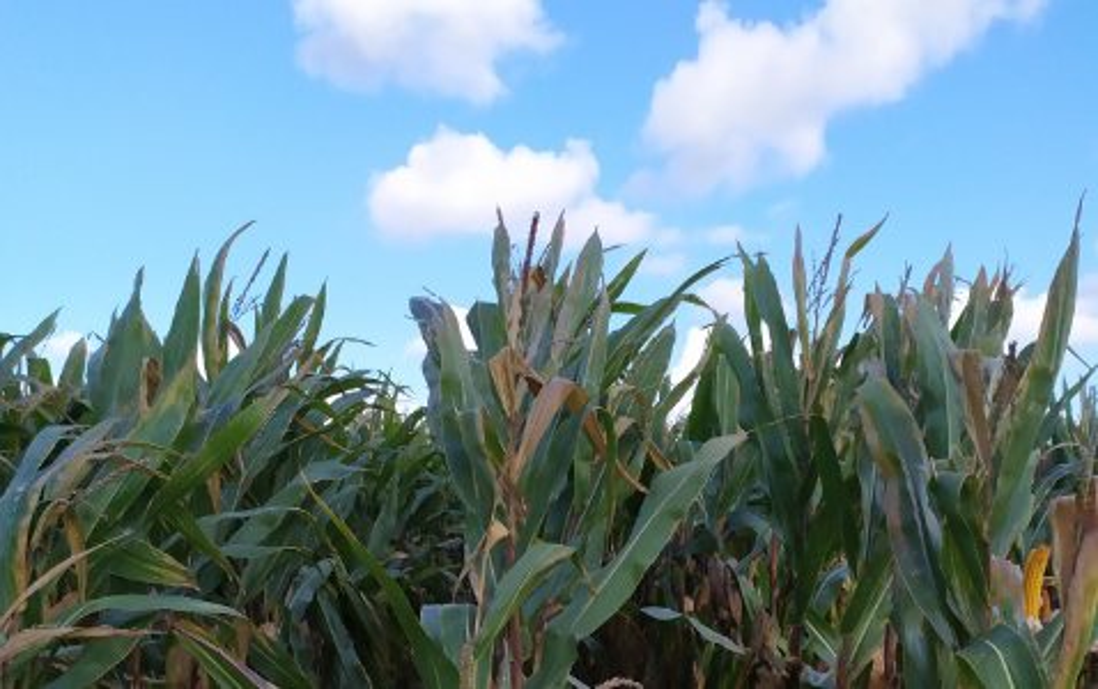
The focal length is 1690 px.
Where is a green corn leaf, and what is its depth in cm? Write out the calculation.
Location: (1032, 407)
Endpoints: (995, 554), (1076, 223)
Size in the image = √((1076 - 995)² + (554 - 223)²) = 341 px
Actual size ≈ 60.0 cm
Depth = focal length × actual size / size in the image = 1690 × 60.0 / 341 = 297.4 cm
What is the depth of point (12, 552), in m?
2.774
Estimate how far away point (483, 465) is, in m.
2.823
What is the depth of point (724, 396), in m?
3.781
